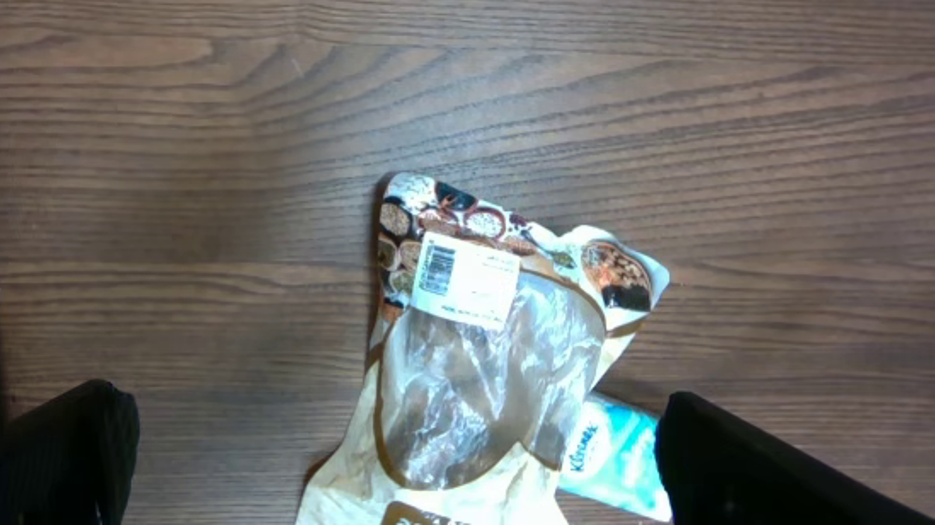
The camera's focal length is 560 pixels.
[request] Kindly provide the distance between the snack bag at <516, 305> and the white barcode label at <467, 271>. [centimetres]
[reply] about 3 centimeters
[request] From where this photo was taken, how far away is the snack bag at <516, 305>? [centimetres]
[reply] about 27 centimeters
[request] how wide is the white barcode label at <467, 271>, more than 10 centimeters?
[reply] no
